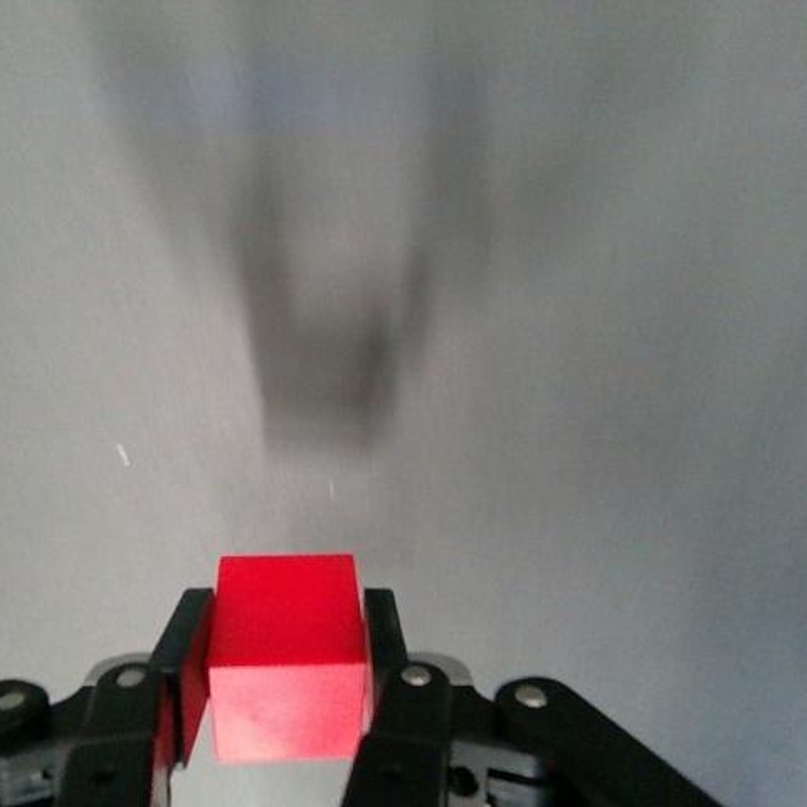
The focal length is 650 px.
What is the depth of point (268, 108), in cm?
15.5
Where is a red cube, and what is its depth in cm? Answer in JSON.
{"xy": [288, 661], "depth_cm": 13.4}
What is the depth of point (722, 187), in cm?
16.4
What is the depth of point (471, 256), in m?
0.173
